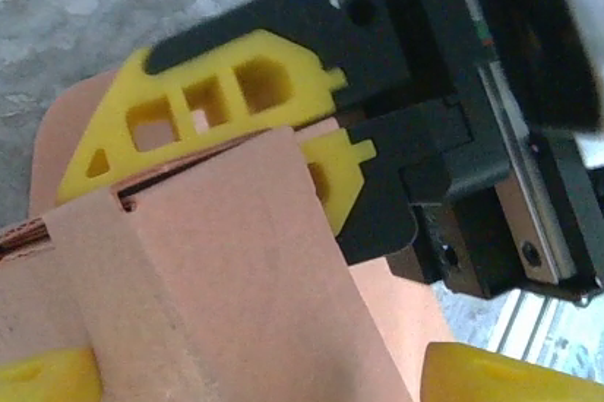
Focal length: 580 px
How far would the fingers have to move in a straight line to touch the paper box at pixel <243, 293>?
roughly 18 mm
